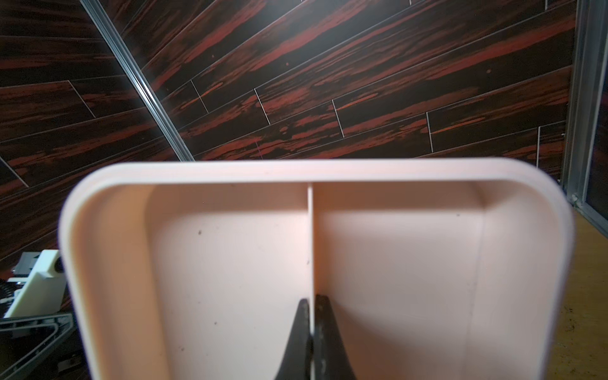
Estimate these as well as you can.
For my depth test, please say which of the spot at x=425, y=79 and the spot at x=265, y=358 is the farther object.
spot at x=425, y=79
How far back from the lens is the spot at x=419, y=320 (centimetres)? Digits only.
10.0
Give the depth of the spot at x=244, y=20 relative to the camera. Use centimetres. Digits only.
57.0
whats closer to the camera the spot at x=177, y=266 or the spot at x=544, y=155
spot at x=177, y=266
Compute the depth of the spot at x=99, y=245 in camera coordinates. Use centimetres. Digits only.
7.5
